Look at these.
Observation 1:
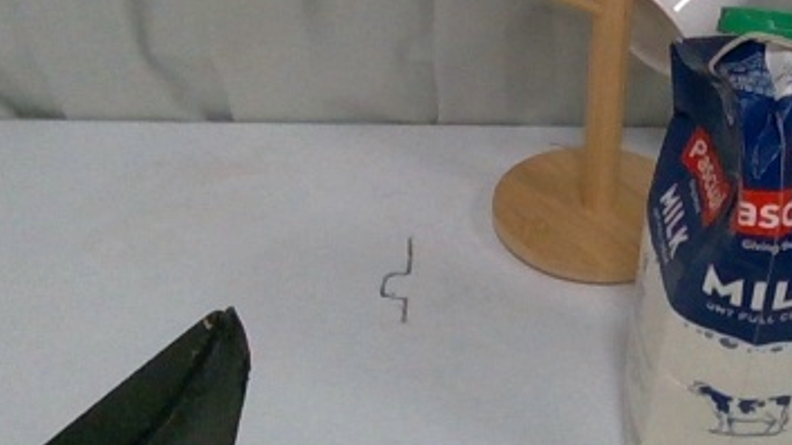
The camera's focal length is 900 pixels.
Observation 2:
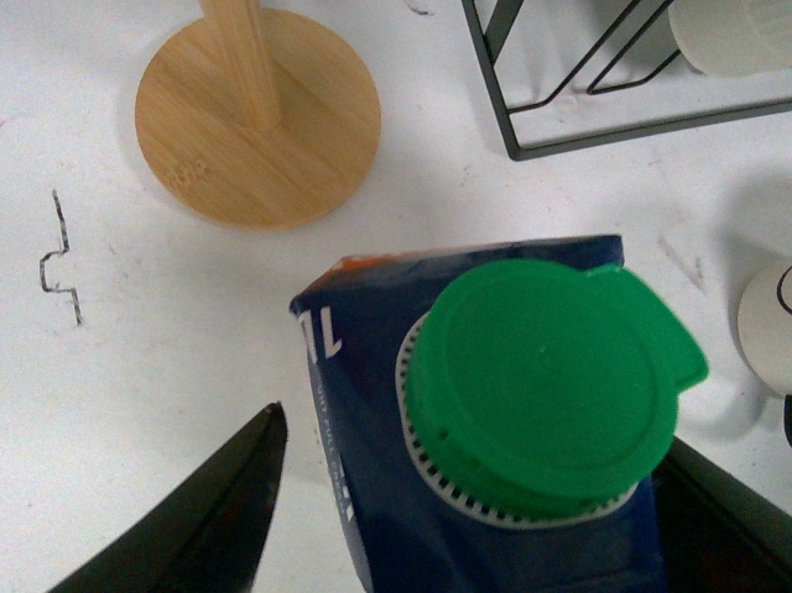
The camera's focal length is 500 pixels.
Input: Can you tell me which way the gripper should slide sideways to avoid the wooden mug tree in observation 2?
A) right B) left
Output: A)
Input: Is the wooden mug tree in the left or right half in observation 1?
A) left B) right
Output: B)
